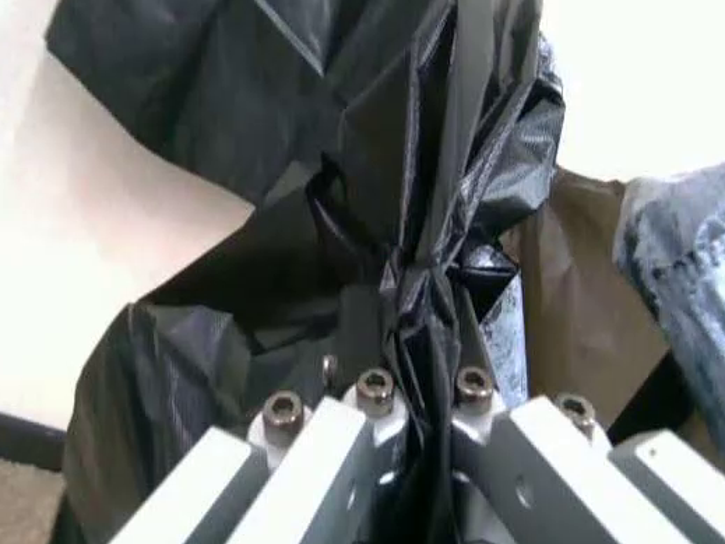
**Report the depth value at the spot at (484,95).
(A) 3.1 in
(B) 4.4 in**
B

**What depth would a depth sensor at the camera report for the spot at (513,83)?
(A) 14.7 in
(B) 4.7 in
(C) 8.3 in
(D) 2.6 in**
B

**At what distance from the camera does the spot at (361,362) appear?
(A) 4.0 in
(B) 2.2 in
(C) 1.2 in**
A

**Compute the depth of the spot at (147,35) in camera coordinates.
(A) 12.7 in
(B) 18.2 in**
A

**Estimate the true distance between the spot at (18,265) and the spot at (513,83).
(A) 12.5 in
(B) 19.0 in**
B

